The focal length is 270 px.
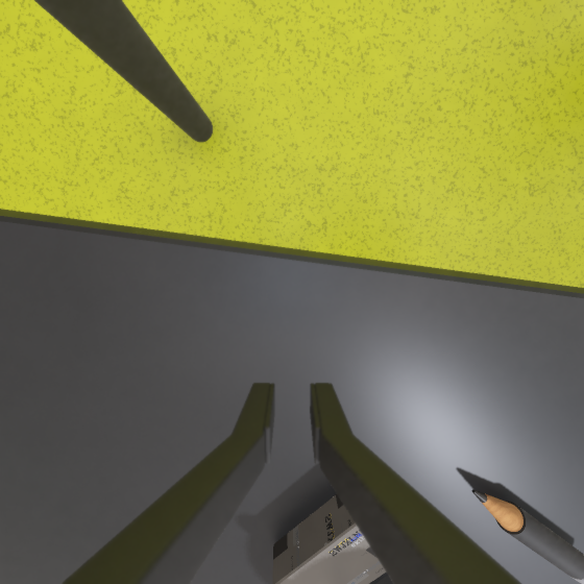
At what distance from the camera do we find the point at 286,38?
2.865 feet

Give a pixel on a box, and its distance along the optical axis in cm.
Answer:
(325, 551), 13.7 cm

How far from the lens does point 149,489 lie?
0.148 meters

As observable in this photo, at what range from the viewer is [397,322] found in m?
0.126

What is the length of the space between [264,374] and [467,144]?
121.9cm

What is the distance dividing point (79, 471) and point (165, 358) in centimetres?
8.5

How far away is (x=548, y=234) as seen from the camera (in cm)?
108.0

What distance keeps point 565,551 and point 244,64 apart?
1206 mm

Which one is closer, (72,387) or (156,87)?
(72,387)

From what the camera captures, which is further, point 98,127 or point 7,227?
point 98,127

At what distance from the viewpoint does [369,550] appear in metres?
0.138

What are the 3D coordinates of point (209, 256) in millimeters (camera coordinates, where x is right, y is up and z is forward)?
(-35, 15, 114)

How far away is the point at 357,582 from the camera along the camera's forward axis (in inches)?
5.67

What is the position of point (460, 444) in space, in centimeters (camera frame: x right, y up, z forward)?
(9.3, -8.4, 14.7)

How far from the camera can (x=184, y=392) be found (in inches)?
5.20

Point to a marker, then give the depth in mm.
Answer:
[535, 535], 147 mm

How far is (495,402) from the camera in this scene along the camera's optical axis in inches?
5.53

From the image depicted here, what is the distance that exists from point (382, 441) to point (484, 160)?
4.011ft

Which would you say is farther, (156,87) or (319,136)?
(319,136)
